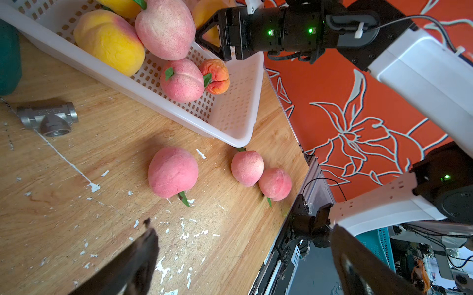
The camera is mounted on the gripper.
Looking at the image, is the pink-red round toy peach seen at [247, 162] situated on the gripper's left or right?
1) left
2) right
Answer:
2) right
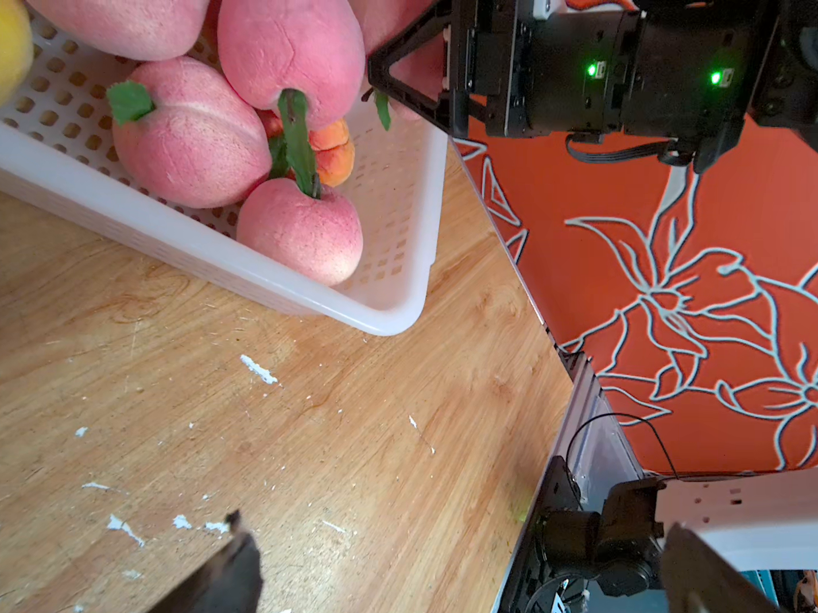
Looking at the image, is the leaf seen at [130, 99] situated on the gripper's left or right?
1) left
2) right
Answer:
1) left
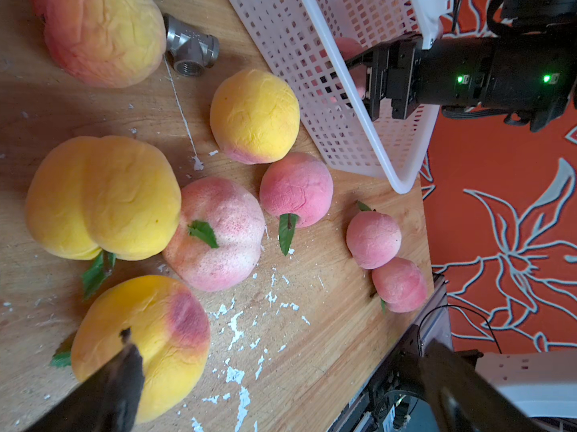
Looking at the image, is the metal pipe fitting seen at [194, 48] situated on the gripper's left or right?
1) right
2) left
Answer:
2) left
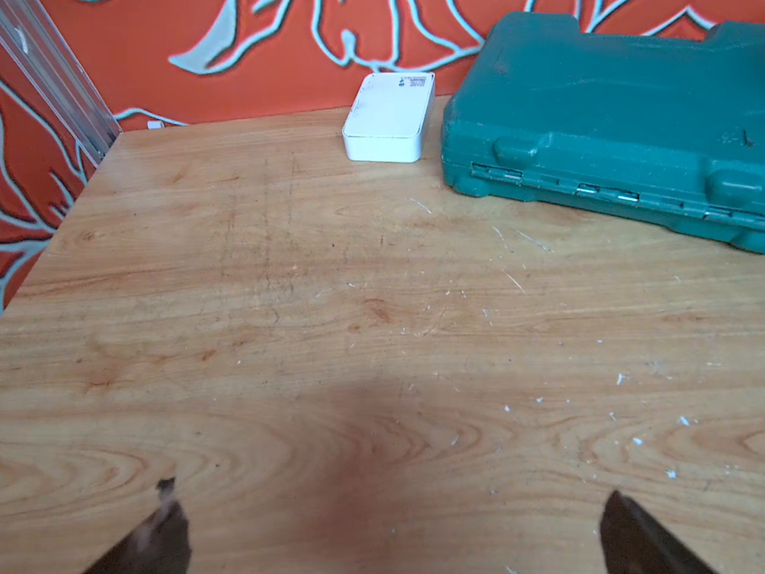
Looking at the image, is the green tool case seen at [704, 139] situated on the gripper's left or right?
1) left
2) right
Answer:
2) right
